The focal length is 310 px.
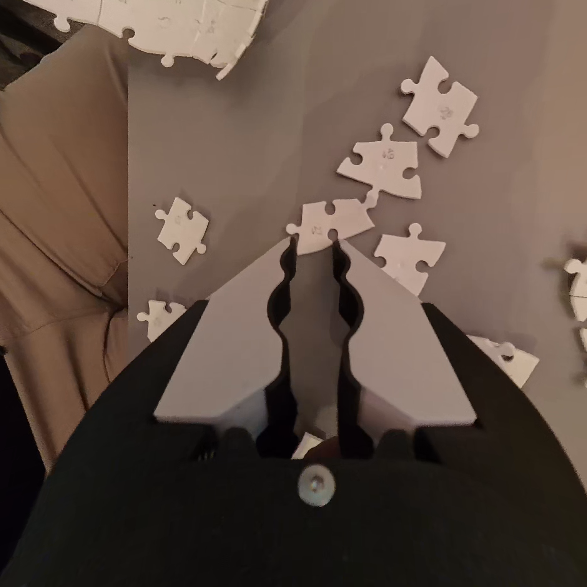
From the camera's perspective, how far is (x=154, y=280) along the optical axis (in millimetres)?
196

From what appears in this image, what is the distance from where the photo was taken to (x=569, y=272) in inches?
4.70

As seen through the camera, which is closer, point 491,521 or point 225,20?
point 491,521

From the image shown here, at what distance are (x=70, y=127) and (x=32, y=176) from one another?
5.5cm

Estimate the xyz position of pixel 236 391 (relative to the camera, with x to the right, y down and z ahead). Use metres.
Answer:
(-0.012, 0.021, 0.071)

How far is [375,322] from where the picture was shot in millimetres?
86

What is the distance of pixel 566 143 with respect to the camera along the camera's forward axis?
0.113 m

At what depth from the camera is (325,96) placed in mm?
144

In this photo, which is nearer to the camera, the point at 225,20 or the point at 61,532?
the point at 61,532

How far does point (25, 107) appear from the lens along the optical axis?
0.283m

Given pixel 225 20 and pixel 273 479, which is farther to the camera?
pixel 225 20

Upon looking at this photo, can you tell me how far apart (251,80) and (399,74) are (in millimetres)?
76

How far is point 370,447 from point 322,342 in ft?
0.181

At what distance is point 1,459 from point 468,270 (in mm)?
343

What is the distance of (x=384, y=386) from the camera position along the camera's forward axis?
7.0 centimetres

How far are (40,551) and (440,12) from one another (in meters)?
0.201

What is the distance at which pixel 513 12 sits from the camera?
0.368 feet

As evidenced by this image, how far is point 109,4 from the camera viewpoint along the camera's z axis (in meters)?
0.143

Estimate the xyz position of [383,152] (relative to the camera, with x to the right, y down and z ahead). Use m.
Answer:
(0.043, -0.066, 0.136)

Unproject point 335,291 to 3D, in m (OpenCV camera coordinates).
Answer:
(0.022, -0.002, 0.157)

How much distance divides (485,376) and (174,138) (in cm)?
18.9
